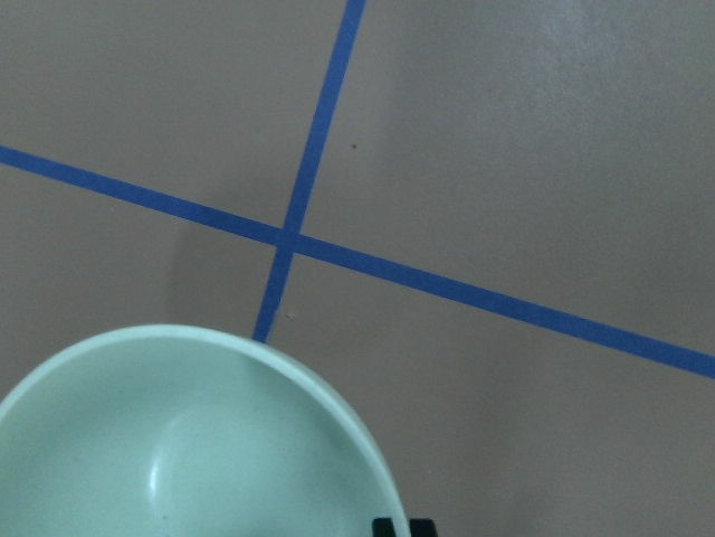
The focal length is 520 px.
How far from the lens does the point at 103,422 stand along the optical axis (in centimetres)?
18.4

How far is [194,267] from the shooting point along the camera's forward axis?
0.30 meters

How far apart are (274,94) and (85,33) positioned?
0.13 meters

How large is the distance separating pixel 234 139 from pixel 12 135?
14.6 cm

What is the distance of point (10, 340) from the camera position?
321mm

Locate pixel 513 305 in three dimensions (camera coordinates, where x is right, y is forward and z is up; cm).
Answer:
(8.2, 27.3, -2.1)

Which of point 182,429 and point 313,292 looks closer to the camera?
point 182,429

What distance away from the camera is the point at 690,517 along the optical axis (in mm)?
261

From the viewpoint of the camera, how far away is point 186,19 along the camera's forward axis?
303 millimetres

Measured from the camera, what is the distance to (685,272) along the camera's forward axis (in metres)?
0.26

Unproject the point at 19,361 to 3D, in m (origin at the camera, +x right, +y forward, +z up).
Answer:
(-0.211, 0.320, -0.059)

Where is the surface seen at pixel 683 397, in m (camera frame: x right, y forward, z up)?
(0.165, 0.261, -0.066)

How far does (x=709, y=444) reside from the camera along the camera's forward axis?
0.850ft

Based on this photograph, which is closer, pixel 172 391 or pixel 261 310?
pixel 172 391

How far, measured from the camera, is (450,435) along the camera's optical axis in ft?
0.91

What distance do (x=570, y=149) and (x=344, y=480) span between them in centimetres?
19.9

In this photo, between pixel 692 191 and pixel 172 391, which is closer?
pixel 172 391

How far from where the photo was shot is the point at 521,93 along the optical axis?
0.895 ft

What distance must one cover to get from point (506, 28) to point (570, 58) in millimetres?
37

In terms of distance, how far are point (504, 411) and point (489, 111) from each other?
0.525ft

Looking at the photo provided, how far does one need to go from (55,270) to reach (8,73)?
5.04 inches
